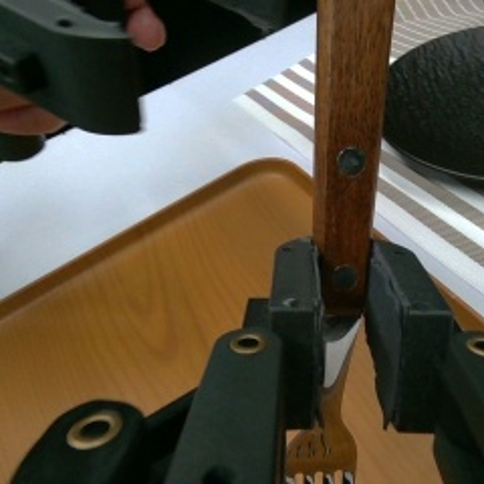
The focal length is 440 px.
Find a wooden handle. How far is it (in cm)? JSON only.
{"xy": [355, 21], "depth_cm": 7.5}
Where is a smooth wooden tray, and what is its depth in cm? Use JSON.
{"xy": [103, 333], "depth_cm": 27.4}
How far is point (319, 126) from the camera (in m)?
0.082
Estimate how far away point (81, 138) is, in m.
0.455
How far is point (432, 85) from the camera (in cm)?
36.6
